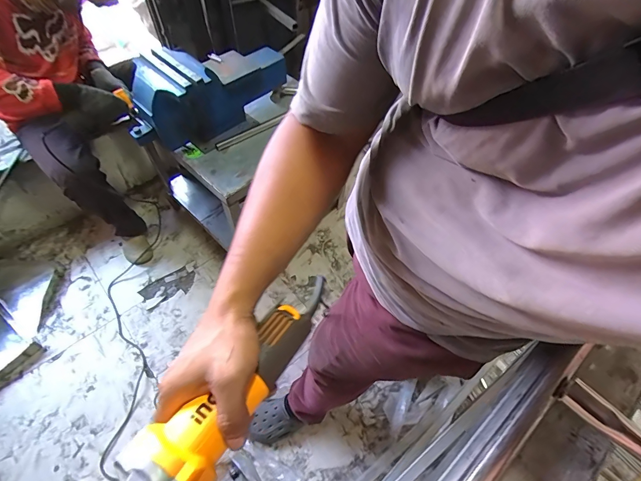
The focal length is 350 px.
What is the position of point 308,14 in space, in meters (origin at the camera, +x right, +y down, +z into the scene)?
(-0.056, -1.020, 1.561)

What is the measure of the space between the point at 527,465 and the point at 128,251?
1618 millimetres

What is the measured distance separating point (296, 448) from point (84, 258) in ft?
3.93

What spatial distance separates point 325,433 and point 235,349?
41.34 inches

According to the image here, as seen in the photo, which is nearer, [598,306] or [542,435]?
[598,306]

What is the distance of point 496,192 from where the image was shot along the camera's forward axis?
0.29 metres

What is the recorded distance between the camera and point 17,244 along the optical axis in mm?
1497

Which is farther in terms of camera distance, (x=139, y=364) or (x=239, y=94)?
(x=139, y=364)

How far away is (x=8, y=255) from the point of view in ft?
4.89

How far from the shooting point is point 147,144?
41.03 inches

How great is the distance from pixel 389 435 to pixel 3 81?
1565mm

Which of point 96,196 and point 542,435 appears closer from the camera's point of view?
point 542,435

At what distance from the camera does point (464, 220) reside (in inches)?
12.49

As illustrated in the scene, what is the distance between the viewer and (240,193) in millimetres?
1093

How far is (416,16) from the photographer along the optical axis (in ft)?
0.70

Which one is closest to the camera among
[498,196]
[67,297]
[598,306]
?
[598,306]

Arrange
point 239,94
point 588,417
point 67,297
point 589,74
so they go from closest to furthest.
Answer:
point 589,74 < point 588,417 < point 239,94 < point 67,297

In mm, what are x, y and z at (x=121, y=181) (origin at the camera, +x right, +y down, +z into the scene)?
(-1015, -303, 1763)

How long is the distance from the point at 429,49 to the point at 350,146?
19.2 cm

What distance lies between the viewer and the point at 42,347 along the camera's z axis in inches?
50.42

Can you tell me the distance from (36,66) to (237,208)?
82.9 cm

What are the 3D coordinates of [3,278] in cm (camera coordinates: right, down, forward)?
(-132.8, 16.0, 144.7)

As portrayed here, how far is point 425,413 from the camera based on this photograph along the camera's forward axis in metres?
1.20
